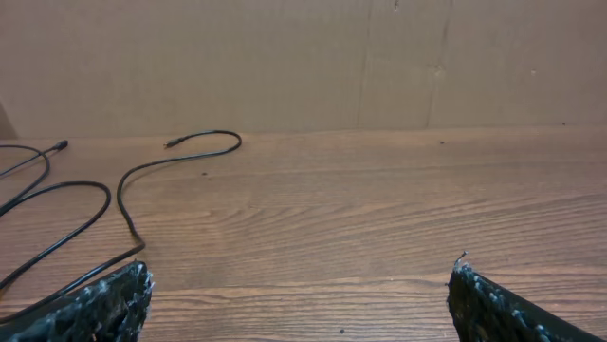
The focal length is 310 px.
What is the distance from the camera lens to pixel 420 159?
1.698ft

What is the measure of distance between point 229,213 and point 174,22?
13.91 inches

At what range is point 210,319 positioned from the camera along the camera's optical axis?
0.265 metres

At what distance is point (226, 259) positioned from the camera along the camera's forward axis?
32.4cm

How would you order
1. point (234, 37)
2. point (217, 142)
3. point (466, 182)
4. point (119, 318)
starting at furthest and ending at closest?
1. point (217, 142)
2. point (234, 37)
3. point (466, 182)
4. point (119, 318)

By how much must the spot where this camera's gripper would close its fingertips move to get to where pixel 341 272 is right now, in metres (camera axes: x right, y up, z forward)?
(0.039, -0.067, 0.215)

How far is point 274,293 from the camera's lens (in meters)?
0.289

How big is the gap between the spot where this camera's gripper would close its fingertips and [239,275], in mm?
232

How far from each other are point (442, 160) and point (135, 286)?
0.513 meters

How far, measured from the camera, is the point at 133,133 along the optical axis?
1.986ft

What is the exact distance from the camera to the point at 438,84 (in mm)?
600

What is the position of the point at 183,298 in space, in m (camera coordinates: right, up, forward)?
(-0.112, -0.117, 0.283)

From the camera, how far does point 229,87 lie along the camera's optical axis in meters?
0.576

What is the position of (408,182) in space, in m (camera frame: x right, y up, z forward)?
(0.153, -0.017, 0.453)

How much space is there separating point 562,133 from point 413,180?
39.3cm

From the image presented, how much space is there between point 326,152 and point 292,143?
0.071 meters

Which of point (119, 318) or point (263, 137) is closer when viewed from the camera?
point (119, 318)

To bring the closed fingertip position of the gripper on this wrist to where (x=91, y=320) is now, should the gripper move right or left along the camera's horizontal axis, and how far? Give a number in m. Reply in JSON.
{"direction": "left", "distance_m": 0.047}

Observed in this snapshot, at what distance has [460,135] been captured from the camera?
0.604 m

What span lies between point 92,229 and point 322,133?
0.406 metres

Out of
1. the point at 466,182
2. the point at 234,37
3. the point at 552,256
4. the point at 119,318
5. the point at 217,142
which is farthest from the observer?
the point at 217,142

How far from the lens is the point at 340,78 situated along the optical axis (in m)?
0.582

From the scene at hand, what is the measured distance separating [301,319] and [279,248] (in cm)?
8.9

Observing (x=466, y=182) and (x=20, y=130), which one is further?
(x=20, y=130)

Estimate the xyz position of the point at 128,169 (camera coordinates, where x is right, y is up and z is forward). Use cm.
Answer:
(-28.0, 0.3, 48.7)

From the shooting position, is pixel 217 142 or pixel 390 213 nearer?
pixel 390 213

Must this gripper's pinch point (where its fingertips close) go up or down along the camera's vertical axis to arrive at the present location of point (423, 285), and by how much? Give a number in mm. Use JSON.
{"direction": "down", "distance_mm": 76}
